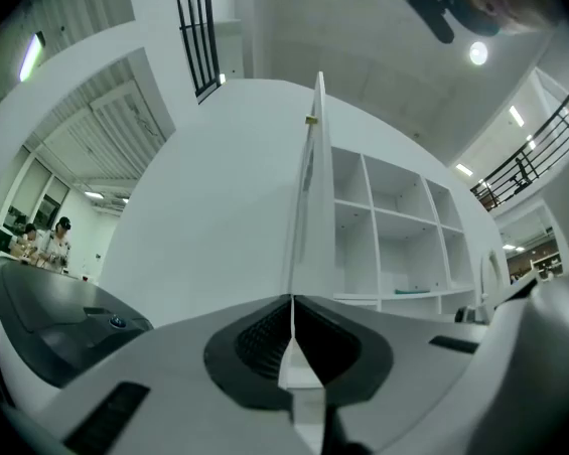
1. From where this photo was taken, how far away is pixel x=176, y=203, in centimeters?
Its depth is about 76.6 cm.
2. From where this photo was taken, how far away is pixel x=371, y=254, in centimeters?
Its depth is about 48.0 cm.
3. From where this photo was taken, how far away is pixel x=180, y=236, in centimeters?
Its depth is about 70.1 cm.
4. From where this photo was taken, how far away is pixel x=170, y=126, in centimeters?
Its depth is about 102.5 cm.
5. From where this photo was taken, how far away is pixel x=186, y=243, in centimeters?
Its depth is about 69.1 cm.
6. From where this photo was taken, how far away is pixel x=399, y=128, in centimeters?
Its depth is about 355.6 cm.
